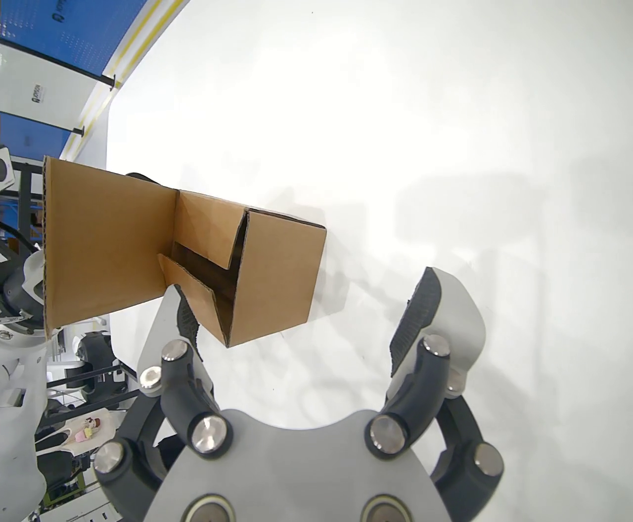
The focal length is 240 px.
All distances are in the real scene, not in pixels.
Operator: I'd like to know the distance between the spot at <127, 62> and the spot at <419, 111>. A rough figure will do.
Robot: 232 cm
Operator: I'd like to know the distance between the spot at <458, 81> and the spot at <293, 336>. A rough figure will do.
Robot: 22 cm
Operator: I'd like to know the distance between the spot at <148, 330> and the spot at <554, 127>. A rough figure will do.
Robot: 53 cm
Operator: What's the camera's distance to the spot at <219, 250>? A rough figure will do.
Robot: Somewhere near 15 cm.
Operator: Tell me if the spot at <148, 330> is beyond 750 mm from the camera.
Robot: no
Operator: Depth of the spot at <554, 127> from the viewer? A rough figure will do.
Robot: It's about 11 cm away.
